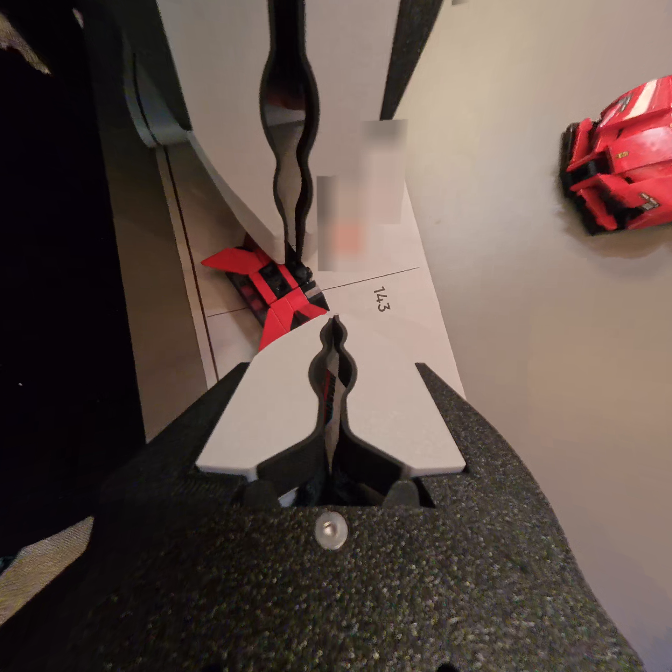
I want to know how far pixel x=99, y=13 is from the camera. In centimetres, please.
15.6 centimeters

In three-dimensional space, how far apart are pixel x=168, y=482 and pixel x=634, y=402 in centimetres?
21.6 centimeters

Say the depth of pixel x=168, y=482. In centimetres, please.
6.0 centimeters

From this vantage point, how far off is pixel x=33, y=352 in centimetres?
14.7 centimeters

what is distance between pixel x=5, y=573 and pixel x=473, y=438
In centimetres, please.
120.3 centimeters

